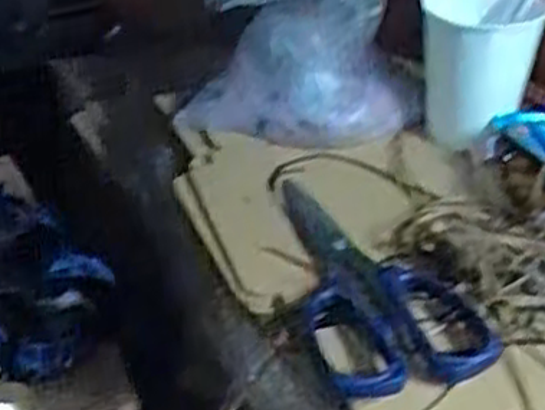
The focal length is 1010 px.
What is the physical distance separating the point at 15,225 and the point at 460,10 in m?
0.292

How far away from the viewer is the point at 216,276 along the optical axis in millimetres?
568

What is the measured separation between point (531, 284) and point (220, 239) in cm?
16.7

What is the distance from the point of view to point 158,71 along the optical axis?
704mm

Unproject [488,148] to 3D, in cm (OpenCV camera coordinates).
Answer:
(12.8, -3.3, 60.7)

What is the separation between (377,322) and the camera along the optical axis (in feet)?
1.567

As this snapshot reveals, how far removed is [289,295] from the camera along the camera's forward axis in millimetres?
506

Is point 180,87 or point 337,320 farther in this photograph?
point 180,87

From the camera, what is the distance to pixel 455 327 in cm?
48.0

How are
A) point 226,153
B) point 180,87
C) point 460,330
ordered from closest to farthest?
point 460,330, point 226,153, point 180,87

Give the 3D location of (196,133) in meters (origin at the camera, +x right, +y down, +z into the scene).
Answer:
(-0.047, -0.045, 0.627)

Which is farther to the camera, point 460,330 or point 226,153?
point 226,153

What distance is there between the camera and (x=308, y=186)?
1.897 feet

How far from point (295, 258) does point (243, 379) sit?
7.0cm

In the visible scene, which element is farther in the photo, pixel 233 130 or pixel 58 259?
pixel 233 130

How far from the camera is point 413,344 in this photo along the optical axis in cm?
46.7

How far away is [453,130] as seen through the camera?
616 millimetres

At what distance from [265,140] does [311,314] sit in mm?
161

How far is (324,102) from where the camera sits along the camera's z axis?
2.029ft

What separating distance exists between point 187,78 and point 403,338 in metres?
0.271

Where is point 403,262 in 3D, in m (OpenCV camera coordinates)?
(0.066, 0.029, 0.517)

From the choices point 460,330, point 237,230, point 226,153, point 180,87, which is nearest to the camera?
point 460,330

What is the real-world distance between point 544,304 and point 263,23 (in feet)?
0.803
